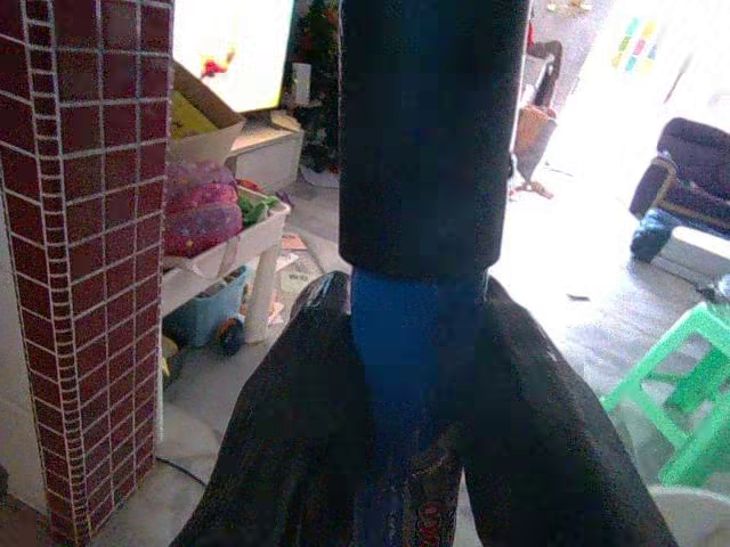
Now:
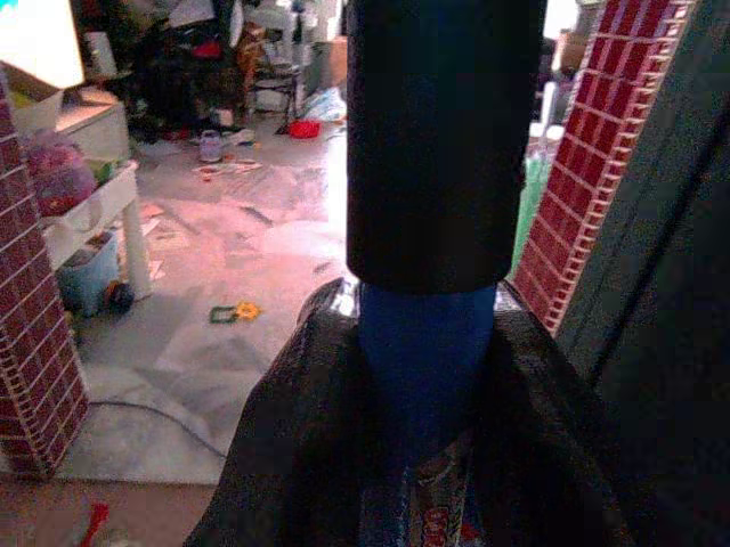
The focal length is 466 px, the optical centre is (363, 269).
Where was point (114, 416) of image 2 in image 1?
[173, 486]
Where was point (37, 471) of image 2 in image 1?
[71, 535]
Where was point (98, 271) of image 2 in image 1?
[220, 304]
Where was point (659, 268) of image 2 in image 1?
out of view
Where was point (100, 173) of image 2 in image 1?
[252, 212]
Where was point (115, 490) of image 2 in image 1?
out of view
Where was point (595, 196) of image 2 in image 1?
out of view
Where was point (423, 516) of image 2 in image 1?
on the gripper
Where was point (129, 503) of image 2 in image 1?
out of view
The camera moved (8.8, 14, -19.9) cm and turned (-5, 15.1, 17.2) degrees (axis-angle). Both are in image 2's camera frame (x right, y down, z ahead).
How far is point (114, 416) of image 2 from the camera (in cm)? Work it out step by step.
Match in image 1: (173, 486)
Lens distortion: small
With the camera's turn undone = (173, 486) rotated by (5, -15.1, -17.2) degrees = (103, 533)
Disparity in y = 533 - 416 = 117 px
Pixels from centre = 533 - 269 = 264 px
Depth = (focal length * move down - pixels from centre * move ahead) / disparity = (466 * 14 - 264 * (-19.9)) / 117 = (6524 - (-5253.6)) / 117 = 11777.6 / 117 = 100.7 cm
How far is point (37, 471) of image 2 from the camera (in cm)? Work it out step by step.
Match in image 1: (71, 535)
Lens distortion: small
With the camera's turn undone = (71, 535) rotated by (5, -15.1, -17.2) degrees = (0, 633)
Disparity in y = 633 - 471 = 162 px
Pixels from centre = 633 - 269 = 364 px
Depth = (focal length * move down - pixels from centre * move ahead) / disparity = (466 * 14 - 364 * (-19.9)) / 162 = (6524 - (-7243.6)) / 162 = 13767.6 / 162 = 85.0 cm
